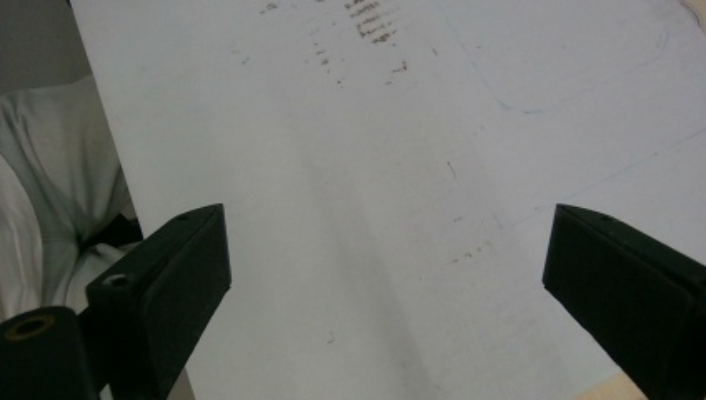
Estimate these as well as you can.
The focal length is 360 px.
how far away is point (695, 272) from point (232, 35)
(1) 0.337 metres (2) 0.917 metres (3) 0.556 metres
(1)
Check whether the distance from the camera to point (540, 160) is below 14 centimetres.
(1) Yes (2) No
(2)
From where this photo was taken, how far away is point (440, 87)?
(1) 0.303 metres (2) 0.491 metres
(1)
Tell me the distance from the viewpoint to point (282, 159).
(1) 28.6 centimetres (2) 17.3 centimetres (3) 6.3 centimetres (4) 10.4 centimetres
(1)
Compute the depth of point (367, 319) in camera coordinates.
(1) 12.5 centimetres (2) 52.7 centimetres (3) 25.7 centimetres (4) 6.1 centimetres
(3)
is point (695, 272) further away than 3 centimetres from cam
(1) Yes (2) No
(1)
